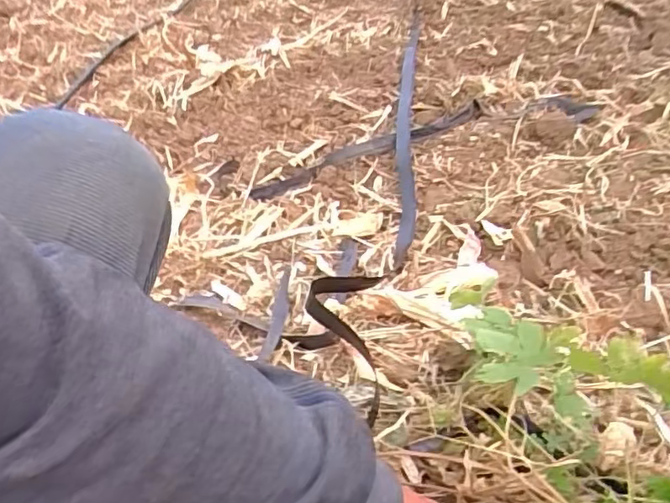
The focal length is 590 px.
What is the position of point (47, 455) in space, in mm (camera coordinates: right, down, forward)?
(-116, 82, 238)

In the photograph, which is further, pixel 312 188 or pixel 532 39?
pixel 532 39

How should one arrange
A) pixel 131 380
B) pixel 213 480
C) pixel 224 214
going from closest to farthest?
pixel 131 380, pixel 213 480, pixel 224 214

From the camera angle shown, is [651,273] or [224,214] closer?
[651,273]

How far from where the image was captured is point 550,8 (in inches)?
86.83

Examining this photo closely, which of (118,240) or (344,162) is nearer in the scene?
(118,240)

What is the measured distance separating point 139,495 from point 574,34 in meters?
1.91

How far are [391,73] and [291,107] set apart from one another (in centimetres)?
32.7

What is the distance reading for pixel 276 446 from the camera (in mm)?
344

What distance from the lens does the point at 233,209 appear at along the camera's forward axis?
1094 mm

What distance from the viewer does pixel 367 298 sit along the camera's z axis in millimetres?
873

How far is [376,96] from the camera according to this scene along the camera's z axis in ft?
5.00

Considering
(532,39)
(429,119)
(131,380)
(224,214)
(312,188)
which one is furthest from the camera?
(532,39)

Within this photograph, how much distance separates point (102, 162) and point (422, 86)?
51.06 inches

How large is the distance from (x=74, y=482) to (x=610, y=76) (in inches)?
63.60

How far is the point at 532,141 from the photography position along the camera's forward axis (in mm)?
1255

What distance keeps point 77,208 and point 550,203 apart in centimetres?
93.4

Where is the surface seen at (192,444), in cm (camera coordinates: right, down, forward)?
(-7.2, 9.7, 29.8)

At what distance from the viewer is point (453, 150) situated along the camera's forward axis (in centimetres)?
124.9

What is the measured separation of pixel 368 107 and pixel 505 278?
2.242 feet

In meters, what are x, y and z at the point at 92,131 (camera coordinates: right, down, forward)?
(-0.136, -0.067, 0.331)

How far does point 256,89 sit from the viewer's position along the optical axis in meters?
1.62

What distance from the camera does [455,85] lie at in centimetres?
149.7
